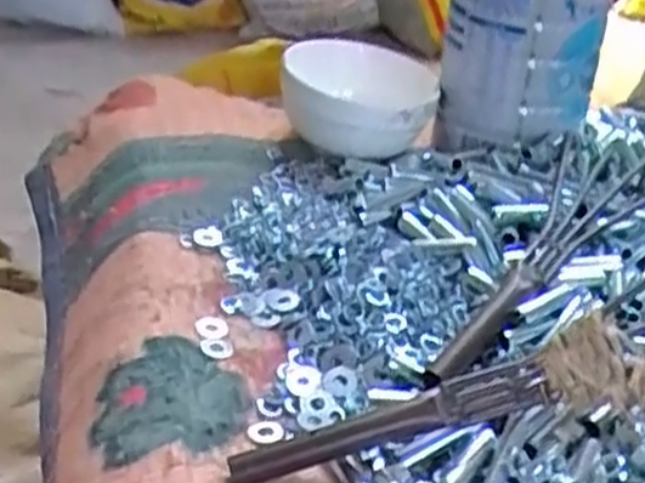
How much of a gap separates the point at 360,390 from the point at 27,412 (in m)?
0.677

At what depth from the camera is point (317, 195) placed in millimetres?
668

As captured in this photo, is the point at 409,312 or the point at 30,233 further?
the point at 30,233

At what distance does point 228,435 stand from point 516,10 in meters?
0.405

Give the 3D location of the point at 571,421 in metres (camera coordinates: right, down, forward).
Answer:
(0.130, 0.094, 0.465)

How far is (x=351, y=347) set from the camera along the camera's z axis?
1.677 feet

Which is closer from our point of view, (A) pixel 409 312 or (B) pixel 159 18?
(A) pixel 409 312

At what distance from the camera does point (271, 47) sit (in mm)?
924

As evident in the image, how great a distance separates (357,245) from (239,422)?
162 millimetres

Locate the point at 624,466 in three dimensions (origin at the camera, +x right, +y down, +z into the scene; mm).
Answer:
(143, 107, 422)

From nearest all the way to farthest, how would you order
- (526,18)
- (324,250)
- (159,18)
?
(324,250) < (526,18) < (159,18)

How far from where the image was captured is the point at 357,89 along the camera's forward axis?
747 millimetres

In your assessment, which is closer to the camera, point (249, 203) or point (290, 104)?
point (249, 203)

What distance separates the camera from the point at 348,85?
0.737 metres

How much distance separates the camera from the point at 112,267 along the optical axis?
0.581m

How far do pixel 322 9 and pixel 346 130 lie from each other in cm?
197.1

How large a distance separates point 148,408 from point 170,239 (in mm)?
155

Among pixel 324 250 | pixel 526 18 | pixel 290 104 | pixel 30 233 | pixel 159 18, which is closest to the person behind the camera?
pixel 324 250

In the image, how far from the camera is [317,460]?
434 mm

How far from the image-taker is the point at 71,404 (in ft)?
1.742

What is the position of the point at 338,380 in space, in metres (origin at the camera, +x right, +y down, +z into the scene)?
(0.009, 0.077, 0.498)

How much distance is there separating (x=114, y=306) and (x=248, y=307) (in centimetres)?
8.1

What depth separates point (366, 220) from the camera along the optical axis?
24.57 inches
